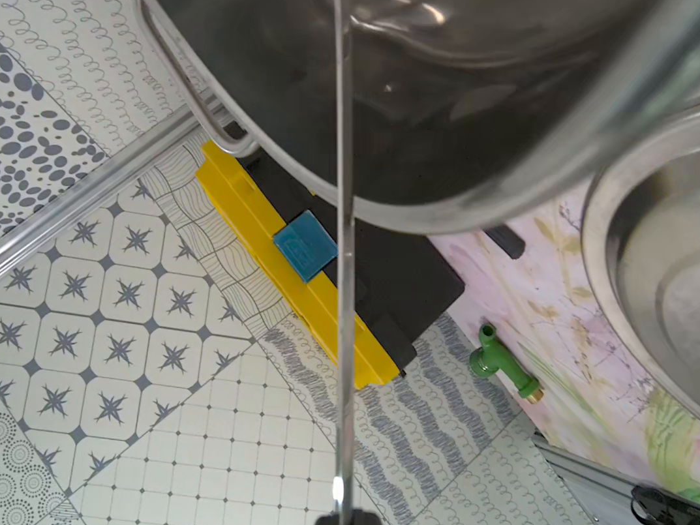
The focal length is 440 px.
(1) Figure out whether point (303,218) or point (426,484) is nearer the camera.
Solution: Point (303,218)
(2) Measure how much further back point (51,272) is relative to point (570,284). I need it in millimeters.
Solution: 296 mm
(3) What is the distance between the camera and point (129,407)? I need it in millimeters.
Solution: 651 mm
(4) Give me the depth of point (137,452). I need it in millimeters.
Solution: 639 mm
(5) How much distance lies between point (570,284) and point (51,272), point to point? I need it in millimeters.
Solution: 717 mm
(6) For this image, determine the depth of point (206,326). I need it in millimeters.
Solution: 688 mm
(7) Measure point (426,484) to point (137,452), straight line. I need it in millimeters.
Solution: 447 mm
